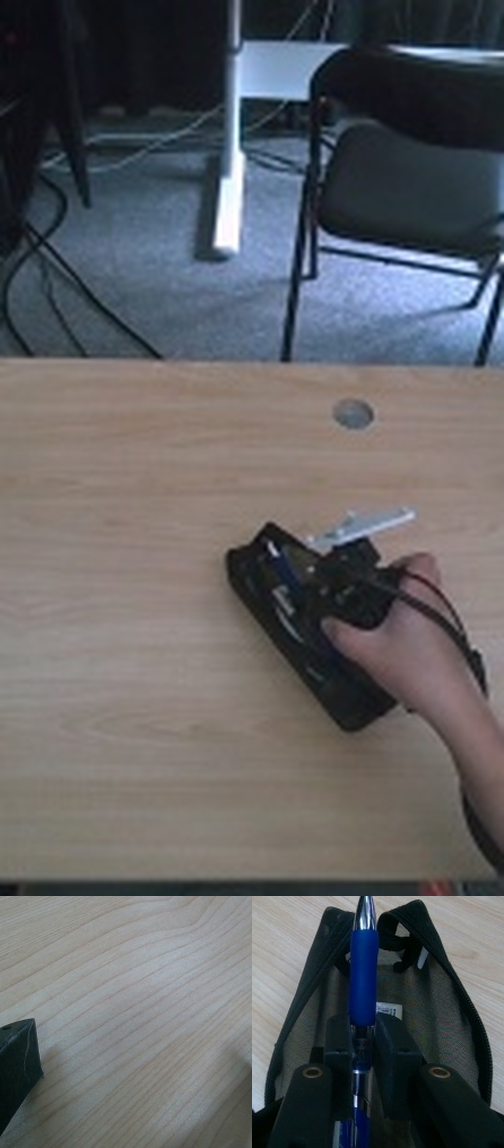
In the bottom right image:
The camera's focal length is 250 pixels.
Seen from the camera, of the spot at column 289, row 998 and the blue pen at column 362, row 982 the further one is the spot at column 289, row 998.
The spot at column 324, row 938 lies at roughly 4.7 inches from the camera.
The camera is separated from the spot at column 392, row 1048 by 3.1 inches.
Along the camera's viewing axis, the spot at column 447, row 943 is 8.5 inches out.
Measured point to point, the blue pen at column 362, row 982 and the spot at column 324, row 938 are 1.6 inches apart.
